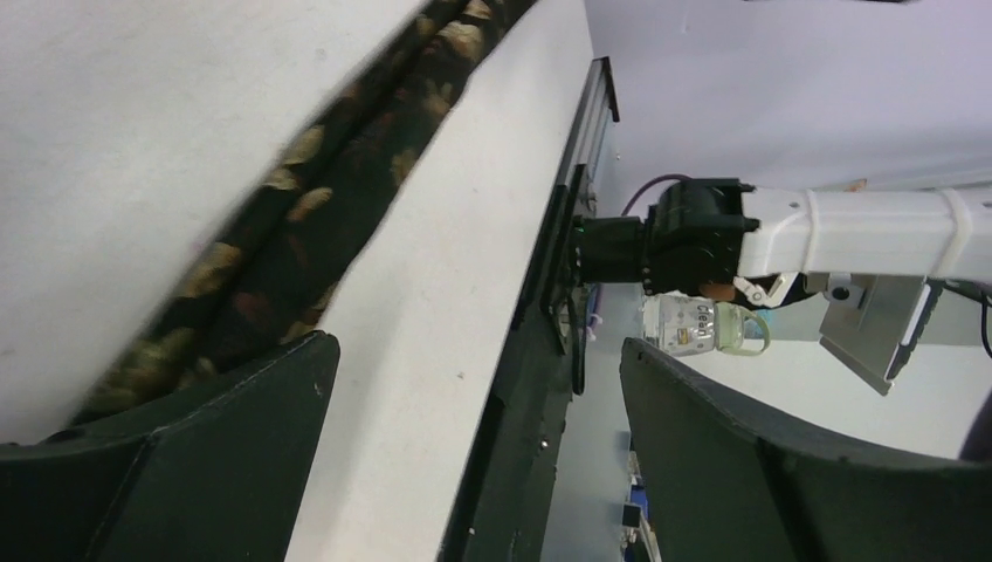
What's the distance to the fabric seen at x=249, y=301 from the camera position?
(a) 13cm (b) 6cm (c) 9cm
a
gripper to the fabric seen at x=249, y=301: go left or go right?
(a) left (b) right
a
